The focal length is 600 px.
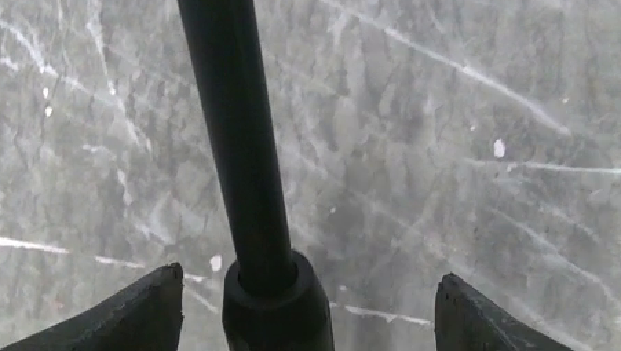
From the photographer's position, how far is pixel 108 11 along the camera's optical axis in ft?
1.059

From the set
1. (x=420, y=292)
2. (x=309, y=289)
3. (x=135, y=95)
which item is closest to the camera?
(x=309, y=289)

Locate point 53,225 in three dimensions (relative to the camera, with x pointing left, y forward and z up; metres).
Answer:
(0.128, 0.300, -0.025)

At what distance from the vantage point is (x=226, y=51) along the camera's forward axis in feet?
0.311

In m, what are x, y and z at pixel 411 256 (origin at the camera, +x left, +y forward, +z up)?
(-0.046, 0.269, -0.037)

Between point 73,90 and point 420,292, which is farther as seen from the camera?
point 73,90

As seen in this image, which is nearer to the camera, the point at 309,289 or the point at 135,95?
the point at 309,289

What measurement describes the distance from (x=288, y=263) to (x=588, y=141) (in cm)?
20.0

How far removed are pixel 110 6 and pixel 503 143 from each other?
214 millimetres

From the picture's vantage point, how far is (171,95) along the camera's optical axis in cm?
30.6

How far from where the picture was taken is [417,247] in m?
0.269

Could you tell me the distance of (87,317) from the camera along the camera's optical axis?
0.107 m

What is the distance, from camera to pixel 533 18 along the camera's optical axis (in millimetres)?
285

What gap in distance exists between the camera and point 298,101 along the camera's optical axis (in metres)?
0.294

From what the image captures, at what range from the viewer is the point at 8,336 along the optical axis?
0.952 feet

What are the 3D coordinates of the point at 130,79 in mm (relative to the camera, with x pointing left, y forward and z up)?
(92, 312, 49)

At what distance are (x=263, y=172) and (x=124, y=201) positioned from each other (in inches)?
8.12

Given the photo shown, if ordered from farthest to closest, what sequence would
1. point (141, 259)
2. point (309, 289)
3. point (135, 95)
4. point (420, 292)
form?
point (135, 95) → point (141, 259) → point (420, 292) → point (309, 289)

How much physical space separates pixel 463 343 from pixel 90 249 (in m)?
0.227

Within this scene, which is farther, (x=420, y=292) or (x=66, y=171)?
(x=66, y=171)

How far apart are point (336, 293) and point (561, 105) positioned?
136mm

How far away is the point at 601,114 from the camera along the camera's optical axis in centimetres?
27.0

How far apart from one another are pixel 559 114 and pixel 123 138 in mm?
212
